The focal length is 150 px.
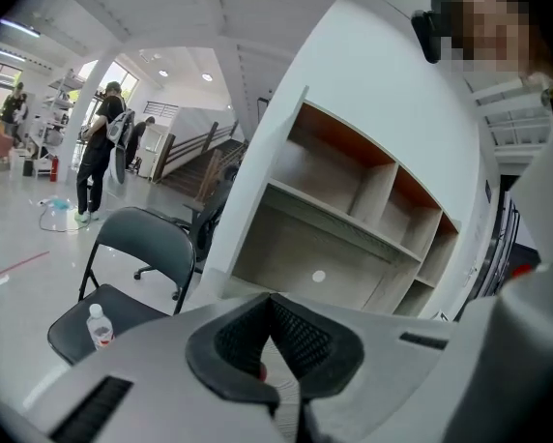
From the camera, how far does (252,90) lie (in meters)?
2.318

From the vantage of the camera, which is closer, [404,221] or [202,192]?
[404,221]

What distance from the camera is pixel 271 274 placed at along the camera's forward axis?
49.6 cm

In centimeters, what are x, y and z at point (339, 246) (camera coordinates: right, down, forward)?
(22.7, 8.7, 49.5)

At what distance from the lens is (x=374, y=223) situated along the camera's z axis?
1.191 feet

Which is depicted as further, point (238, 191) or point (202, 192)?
point (202, 192)

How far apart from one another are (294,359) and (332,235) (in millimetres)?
453

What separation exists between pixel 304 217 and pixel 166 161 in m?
4.224

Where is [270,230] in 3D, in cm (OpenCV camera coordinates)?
(-2.0, 3.0, 46.7)

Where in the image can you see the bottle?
[99,325]

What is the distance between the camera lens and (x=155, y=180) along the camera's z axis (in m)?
2.974

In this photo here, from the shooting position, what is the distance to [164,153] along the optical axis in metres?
2.873

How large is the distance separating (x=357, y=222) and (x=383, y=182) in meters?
0.163

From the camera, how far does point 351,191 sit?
0.473 meters

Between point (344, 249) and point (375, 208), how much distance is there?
189 millimetres

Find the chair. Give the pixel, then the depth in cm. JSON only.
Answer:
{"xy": [140, 244], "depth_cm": 40.9}

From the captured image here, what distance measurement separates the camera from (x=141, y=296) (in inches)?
30.06

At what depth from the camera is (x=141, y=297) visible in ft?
2.486

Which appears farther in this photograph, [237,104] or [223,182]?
[237,104]
